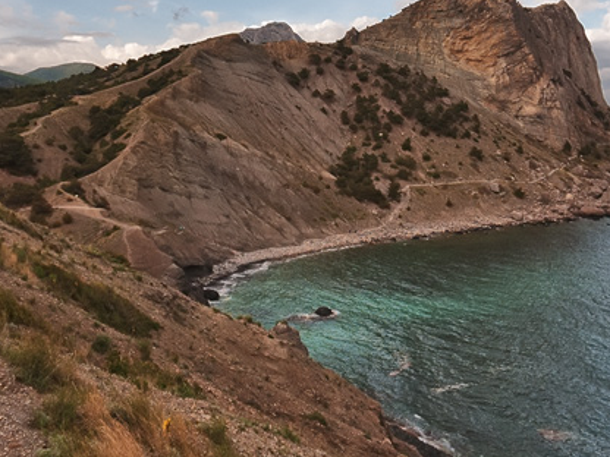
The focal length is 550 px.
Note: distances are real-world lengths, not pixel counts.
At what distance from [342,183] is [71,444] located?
60288 millimetres

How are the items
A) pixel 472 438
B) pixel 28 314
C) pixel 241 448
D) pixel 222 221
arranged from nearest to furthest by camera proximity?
1. pixel 241 448
2. pixel 28 314
3. pixel 472 438
4. pixel 222 221

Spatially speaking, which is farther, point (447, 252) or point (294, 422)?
point (447, 252)

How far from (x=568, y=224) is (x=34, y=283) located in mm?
71026

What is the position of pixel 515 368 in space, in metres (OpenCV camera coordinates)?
(10.46, 6.59, 28.88)

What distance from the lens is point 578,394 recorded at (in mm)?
26246

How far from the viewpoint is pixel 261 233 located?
54917mm

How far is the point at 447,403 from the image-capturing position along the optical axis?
2584cm

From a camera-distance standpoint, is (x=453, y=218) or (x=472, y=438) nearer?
(x=472, y=438)

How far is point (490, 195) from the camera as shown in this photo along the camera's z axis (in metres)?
77.8

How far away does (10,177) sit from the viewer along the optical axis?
48138mm

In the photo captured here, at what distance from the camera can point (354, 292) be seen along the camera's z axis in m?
42.1

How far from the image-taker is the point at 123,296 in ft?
70.9

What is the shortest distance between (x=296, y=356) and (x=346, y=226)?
3994 cm

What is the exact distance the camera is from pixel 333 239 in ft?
192

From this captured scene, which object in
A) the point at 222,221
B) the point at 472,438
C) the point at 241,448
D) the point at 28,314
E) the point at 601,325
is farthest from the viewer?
the point at 222,221

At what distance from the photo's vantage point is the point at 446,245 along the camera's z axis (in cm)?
5957

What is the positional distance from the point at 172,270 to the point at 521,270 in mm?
29779

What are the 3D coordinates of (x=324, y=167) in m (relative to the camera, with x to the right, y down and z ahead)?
(2.66, -8.32, 70.85)

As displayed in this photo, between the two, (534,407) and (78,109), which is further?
(78,109)

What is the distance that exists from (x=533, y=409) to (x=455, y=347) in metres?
6.92

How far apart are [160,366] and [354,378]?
505 inches

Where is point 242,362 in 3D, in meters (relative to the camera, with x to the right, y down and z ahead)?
(-2.21, 4.59, 21.07)
